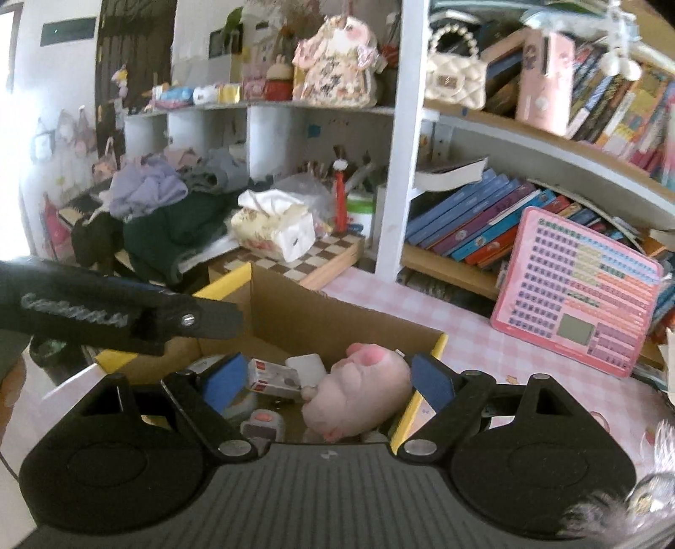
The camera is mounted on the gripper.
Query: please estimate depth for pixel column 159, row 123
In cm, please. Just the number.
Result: 112.4
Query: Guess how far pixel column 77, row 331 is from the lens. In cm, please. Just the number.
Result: 7.2
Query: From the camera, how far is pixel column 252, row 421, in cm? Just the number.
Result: 26.8
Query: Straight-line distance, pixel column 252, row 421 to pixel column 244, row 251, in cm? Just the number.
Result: 34.5
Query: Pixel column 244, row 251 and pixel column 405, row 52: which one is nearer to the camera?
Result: pixel column 405, row 52
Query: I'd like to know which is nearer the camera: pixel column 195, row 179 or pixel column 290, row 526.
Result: pixel column 290, row 526
